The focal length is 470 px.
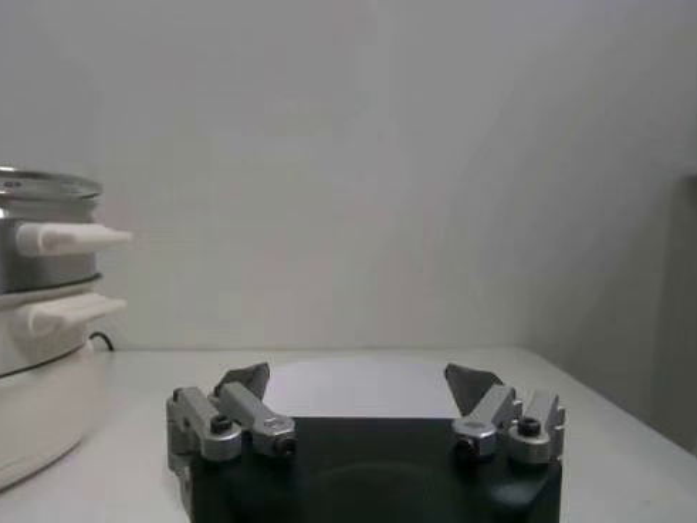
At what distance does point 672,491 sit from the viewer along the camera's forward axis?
1.133 ft

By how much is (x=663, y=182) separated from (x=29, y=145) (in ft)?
3.29

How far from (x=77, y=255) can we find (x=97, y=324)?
1.324ft

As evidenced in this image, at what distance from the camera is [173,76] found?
708 millimetres

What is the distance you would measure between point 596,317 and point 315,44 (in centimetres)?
62.0

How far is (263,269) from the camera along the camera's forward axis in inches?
28.81

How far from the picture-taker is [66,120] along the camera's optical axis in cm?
71.1

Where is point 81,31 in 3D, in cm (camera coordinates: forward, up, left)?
(70.1, 35.3, 41.1)

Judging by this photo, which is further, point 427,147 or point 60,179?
point 427,147

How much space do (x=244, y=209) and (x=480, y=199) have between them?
0.37 meters

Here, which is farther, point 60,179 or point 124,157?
point 124,157

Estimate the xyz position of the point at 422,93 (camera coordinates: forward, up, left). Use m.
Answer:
(0.713, 0.257, -0.112)

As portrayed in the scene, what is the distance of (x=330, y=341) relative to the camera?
0.75m

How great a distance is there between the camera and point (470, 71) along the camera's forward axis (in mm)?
712

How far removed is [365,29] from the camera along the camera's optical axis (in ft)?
2.30

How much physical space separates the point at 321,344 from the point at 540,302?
0.36 meters

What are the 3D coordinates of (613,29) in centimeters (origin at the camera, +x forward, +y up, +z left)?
(71.1, 35.2, -40.3)

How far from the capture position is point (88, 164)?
71.5cm

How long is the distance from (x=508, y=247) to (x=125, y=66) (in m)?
0.66

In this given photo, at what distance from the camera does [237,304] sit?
736 millimetres
